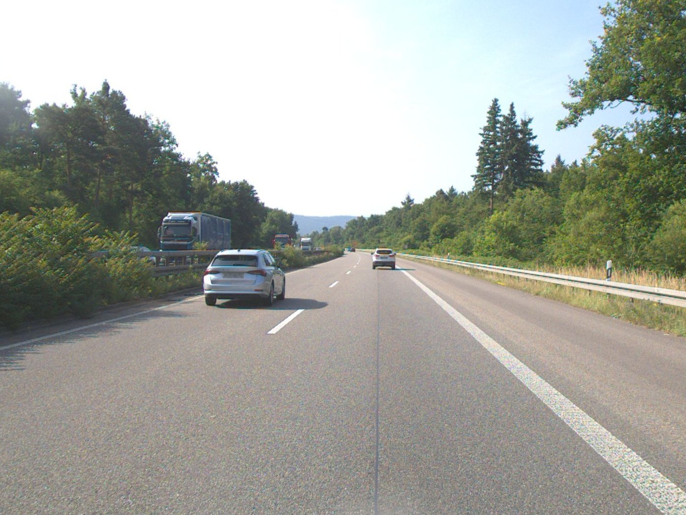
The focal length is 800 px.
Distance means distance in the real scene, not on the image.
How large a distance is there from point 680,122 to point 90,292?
29.8 metres

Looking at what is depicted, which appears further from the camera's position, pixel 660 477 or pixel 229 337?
pixel 229 337

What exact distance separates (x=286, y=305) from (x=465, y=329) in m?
7.65

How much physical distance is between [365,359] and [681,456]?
578 cm

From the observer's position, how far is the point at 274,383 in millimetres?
9350

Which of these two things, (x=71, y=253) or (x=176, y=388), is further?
(x=71, y=253)

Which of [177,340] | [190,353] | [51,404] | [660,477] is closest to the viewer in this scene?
[660,477]

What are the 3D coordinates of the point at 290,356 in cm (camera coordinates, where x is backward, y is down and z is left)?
(-1162, 137, 76)

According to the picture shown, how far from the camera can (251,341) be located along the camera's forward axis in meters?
13.5

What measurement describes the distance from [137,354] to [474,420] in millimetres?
6024

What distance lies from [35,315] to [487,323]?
9.05 metres

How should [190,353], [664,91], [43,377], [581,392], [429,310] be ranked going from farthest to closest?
1. [664,91]
2. [429,310]
3. [190,353]
4. [43,377]
5. [581,392]

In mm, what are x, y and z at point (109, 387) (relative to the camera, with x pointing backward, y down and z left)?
(-9031, 1365, 2572)

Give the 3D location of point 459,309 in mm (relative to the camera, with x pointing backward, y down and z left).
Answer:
(-21301, 1333, -3137)

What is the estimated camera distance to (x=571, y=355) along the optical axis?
11.8 metres

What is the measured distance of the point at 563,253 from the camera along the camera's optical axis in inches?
2300

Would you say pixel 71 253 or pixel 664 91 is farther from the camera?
pixel 664 91

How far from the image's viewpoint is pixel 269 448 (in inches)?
248

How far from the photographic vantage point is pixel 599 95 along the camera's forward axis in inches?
1311

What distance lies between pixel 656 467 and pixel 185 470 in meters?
3.38

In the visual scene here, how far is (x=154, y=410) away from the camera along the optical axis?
7.77m

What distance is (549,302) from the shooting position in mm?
24465

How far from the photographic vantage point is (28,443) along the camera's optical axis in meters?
6.57
